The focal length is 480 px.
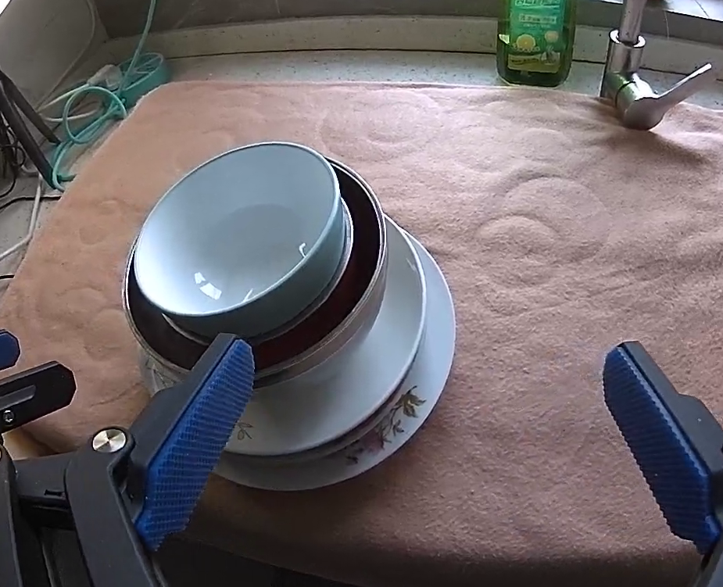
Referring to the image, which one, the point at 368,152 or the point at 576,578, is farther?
the point at 368,152

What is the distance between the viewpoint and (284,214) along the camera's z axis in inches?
9.75

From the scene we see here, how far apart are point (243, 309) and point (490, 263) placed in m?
0.204

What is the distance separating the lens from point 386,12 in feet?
1.813

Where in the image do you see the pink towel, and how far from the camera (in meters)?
(656, 264), 0.306 meters

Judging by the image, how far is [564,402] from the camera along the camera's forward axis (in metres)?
0.269

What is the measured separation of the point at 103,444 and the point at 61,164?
613 mm

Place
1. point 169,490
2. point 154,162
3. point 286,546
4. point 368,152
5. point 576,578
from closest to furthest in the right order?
point 169,490 → point 576,578 → point 286,546 → point 368,152 → point 154,162

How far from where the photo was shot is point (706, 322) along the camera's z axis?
0.276 meters

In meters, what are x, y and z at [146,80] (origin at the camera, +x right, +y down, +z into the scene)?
(-0.320, -0.289, 0.596)

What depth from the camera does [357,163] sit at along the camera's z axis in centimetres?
40.9

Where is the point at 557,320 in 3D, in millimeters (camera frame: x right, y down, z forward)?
(129, 21, 302)

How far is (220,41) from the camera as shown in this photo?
2.084ft

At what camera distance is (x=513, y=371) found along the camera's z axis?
287 mm

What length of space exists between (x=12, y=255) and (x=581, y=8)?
76.3 centimetres

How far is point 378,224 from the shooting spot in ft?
0.739

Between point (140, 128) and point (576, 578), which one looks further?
point (140, 128)

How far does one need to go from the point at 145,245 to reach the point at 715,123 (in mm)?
514

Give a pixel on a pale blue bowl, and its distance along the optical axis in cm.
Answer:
(241, 232), 25.5 cm
